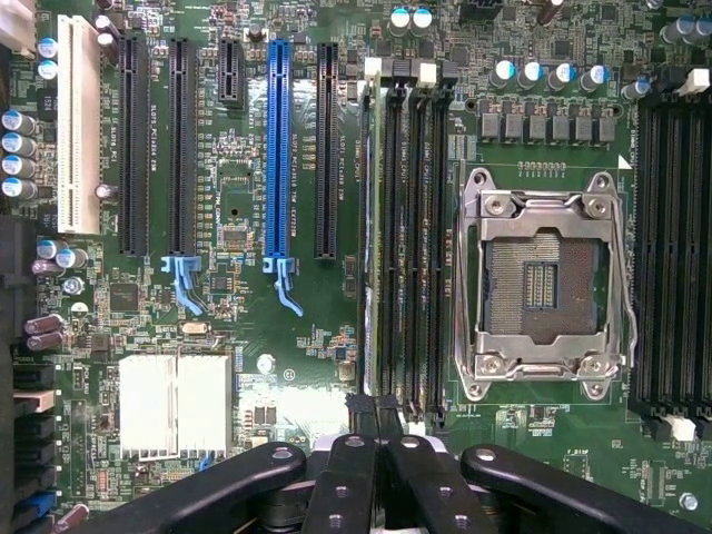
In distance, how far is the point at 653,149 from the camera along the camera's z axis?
0.194 metres

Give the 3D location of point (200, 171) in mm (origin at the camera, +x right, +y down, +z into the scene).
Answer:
(-67, -43, 189)

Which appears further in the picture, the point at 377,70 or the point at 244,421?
the point at 244,421

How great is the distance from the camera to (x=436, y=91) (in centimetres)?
18.1

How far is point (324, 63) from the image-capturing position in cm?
18.4

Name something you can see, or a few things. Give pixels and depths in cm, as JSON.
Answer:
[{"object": "empty processor socket", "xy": [540, 283], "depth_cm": 19.3}, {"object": "ram", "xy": [377, 245], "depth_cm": 18.8}]

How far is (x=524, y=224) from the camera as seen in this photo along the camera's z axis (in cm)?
18.8

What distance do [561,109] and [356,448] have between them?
17.3 cm

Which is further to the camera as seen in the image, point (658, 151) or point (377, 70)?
point (658, 151)

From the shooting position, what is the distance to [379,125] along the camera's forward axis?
18.8 cm

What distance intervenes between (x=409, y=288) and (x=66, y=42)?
170 millimetres

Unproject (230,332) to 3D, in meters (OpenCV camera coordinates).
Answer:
(-0.054, 0.026, 0.191)

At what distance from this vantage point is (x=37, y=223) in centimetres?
18.3

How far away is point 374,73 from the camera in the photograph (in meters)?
0.172

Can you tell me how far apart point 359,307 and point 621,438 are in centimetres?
13.6

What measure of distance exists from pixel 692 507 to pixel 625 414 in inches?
2.19

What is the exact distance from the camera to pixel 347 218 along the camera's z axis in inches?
7.55
